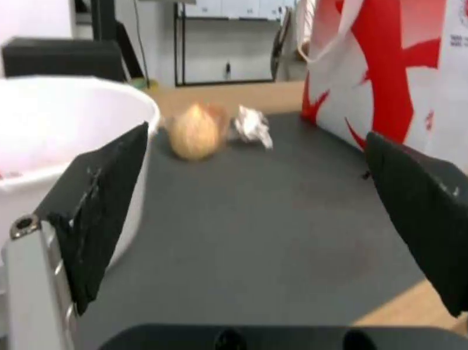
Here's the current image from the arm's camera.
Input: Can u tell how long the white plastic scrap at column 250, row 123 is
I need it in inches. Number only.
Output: 2.3
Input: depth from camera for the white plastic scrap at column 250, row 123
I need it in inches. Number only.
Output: 18.0
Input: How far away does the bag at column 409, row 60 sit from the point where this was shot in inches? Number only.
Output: 14.7
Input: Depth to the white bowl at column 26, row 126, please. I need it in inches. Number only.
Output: 12.9
